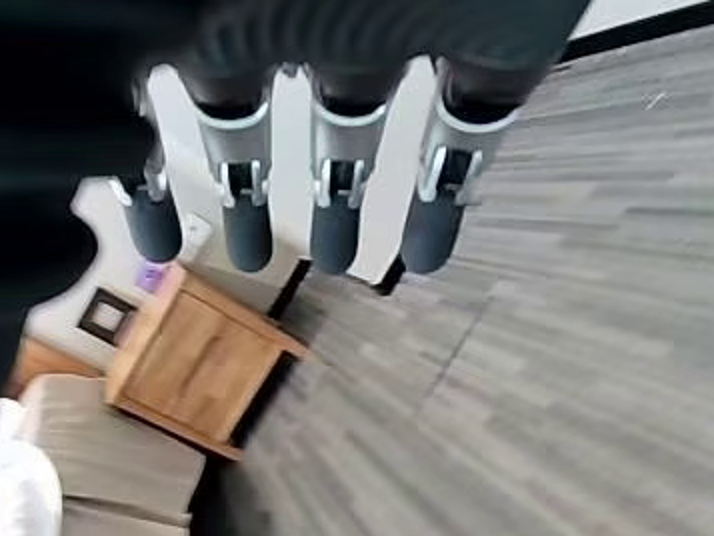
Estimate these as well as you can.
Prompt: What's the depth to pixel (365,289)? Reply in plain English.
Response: Approximately 1.57 m.

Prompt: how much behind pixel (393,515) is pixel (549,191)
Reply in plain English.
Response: By about 0.22 m.

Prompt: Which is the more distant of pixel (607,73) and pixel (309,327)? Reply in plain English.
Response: I'd go with pixel (309,327).

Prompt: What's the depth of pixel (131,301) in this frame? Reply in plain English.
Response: Somewhere near 1.74 m.

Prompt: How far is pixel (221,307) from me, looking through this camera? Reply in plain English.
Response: Looks like 1.54 m.

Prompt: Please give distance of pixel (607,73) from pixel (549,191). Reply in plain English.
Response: Estimated: 0.26 m.

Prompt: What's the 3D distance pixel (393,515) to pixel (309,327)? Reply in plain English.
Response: My estimate is 0.73 m.

